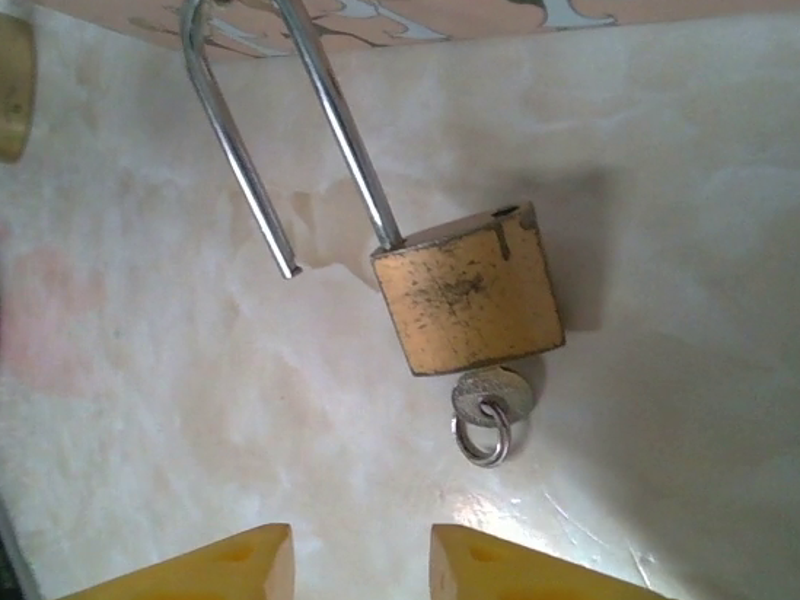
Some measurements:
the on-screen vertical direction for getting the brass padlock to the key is down
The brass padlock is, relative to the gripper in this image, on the right.
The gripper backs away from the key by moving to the left.
